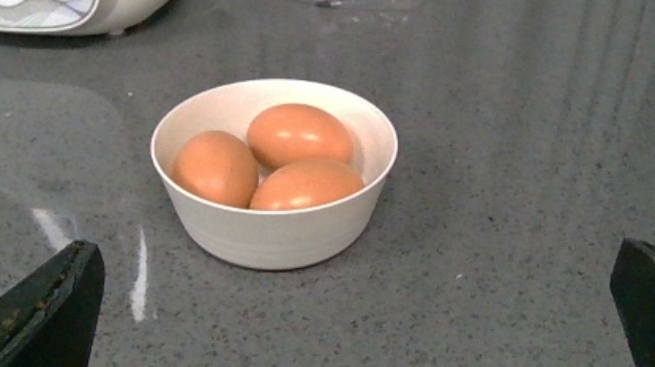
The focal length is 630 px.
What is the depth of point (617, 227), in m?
0.322
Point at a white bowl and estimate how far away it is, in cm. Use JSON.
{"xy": [288, 240], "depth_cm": 27.0}
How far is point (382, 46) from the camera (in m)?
0.514
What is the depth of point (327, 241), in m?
0.280
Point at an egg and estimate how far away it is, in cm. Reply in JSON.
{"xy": [215, 166], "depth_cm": 29.3}
